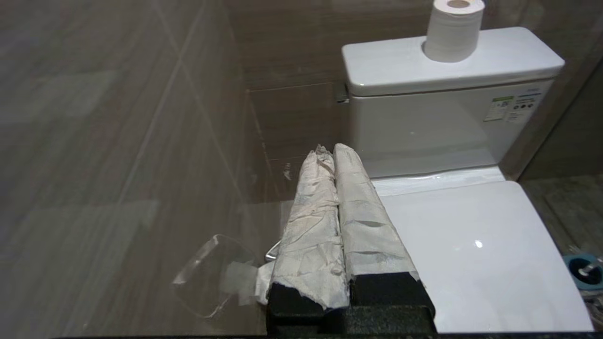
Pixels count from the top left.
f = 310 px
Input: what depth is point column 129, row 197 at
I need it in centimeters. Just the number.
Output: 28.9
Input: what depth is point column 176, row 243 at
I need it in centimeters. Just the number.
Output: 37.6
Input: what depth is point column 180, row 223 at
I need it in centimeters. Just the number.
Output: 39.1
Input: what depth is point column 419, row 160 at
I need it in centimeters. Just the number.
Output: 77.3
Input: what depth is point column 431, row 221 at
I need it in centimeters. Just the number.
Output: 72.0
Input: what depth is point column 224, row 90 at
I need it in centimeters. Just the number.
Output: 63.0
